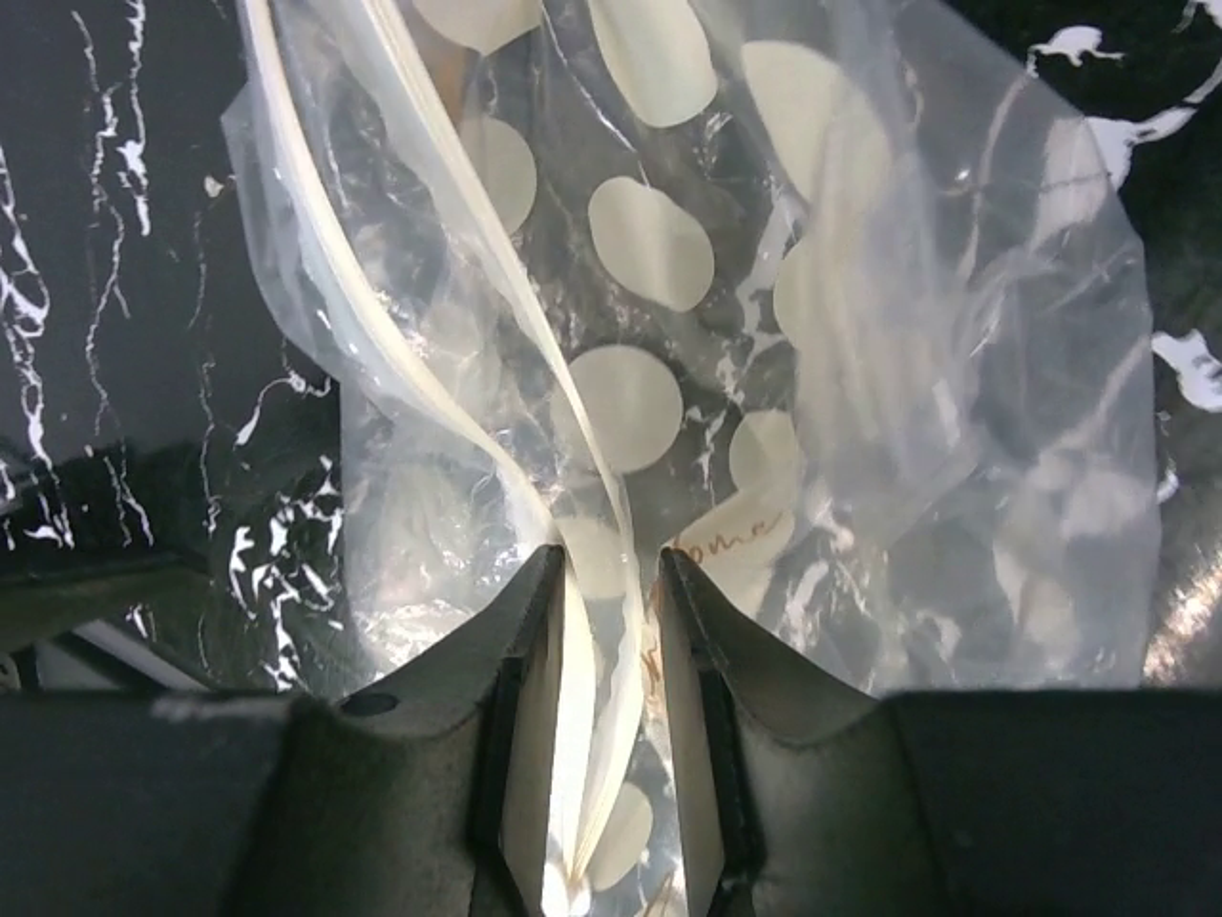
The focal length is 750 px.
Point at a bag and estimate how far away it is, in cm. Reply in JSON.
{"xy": [760, 287], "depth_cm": 15.6}
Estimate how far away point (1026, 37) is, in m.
0.123
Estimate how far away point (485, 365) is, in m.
0.186
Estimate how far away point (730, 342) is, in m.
0.163
